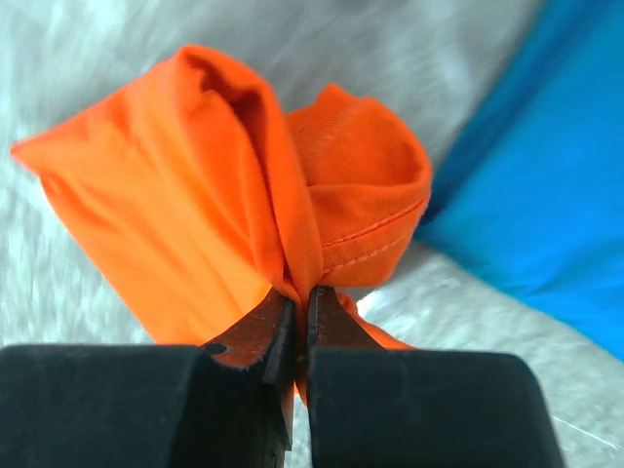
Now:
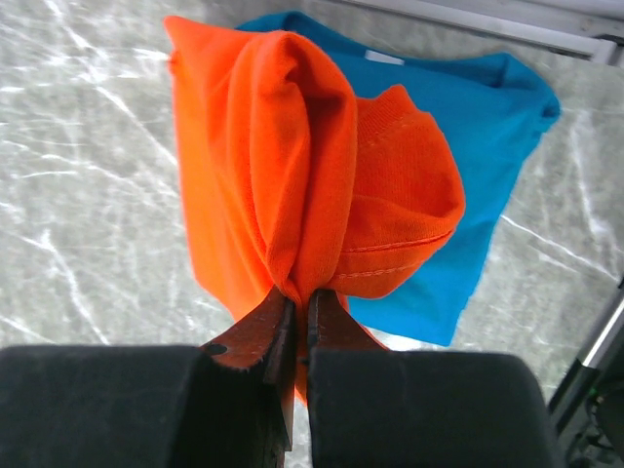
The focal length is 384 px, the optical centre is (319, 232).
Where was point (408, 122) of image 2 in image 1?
moved
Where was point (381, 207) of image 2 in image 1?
moved
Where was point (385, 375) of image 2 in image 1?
on the gripper
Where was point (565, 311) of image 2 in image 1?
out of view
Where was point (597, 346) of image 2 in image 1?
out of view
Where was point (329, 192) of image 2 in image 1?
moved
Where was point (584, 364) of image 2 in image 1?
out of view
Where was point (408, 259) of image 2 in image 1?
moved
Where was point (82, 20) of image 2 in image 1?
out of view
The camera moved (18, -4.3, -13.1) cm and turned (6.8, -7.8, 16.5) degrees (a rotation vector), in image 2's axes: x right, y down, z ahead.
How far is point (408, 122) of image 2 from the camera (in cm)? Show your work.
Same point in image 1: it moved, so can't triangulate
Depth ≈ 15.8 cm
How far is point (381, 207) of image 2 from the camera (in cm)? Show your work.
Same point in image 1: it moved, so can't triangulate
Depth ≈ 14.1 cm
